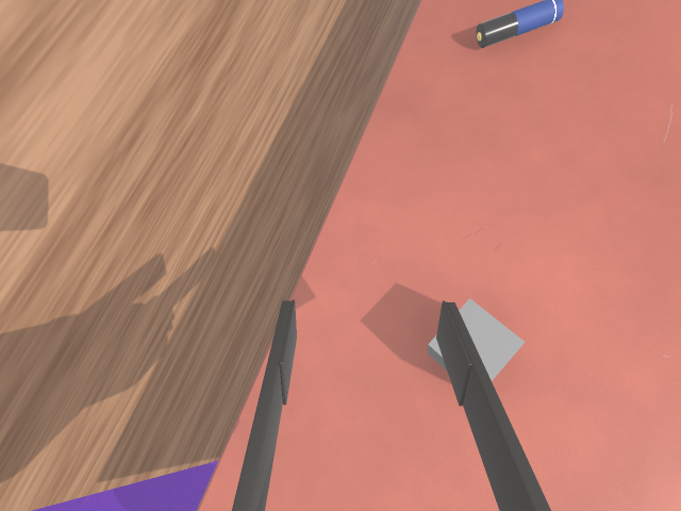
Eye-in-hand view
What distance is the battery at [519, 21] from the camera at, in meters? approximately 0.23 m
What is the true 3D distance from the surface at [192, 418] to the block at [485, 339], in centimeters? approximately 33 cm
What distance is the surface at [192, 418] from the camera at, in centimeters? approximately 37 cm
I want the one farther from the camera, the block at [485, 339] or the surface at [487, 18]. the surface at [487, 18]
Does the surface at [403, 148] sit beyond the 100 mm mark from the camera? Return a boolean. true
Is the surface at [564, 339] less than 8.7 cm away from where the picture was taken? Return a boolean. false
